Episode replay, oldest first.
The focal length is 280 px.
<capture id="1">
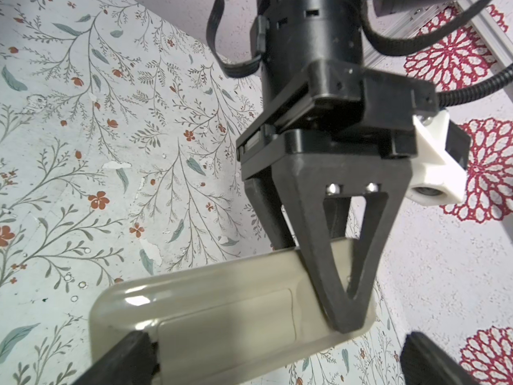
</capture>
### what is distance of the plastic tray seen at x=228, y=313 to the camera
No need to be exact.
about 112 millimetres

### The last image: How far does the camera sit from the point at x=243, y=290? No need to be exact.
about 116 millimetres

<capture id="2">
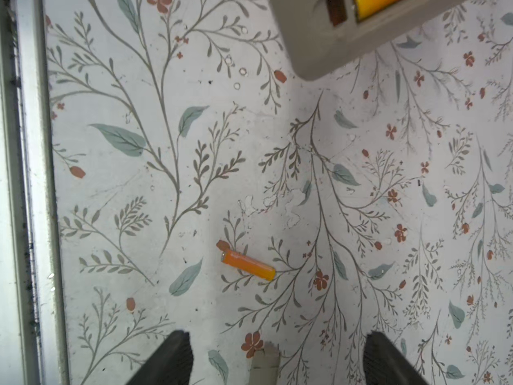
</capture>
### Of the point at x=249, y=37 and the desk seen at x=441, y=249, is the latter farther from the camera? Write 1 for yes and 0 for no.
1

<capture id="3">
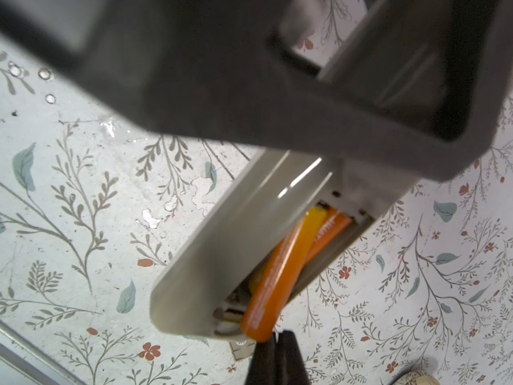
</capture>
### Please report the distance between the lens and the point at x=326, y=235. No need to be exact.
about 86 millimetres

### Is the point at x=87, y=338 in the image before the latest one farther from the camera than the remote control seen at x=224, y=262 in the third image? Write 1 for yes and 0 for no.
1

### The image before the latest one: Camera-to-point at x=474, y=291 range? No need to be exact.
about 294 millimetres

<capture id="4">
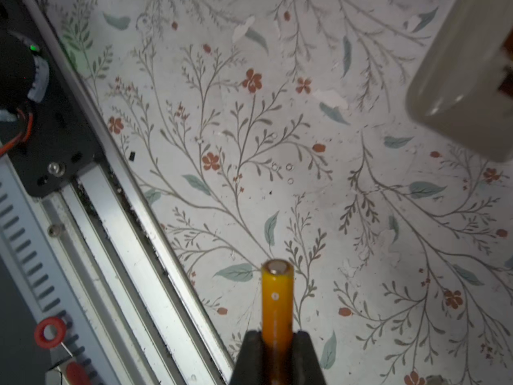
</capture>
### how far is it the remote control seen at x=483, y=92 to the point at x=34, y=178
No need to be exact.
about 315 millimetres

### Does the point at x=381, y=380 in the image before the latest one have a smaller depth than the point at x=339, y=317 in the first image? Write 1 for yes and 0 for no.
0

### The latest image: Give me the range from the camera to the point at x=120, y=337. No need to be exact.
about 245 millimetres

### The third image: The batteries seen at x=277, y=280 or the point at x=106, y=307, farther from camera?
the point at x=106, y=307

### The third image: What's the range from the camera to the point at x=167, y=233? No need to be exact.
about 205 millimetres

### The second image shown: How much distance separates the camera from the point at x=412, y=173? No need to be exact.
about 263 millimetres

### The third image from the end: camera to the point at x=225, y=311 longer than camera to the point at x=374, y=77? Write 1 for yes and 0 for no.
0

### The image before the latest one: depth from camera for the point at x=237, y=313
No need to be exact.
about 94 millimetres

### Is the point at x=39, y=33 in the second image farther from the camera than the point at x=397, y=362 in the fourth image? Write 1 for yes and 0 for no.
0

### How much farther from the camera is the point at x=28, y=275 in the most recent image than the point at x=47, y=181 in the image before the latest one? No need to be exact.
82 millimetres

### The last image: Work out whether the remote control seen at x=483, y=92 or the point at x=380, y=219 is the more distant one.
the point at x=380, y=219

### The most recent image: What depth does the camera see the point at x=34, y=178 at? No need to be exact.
about 253 millimetres

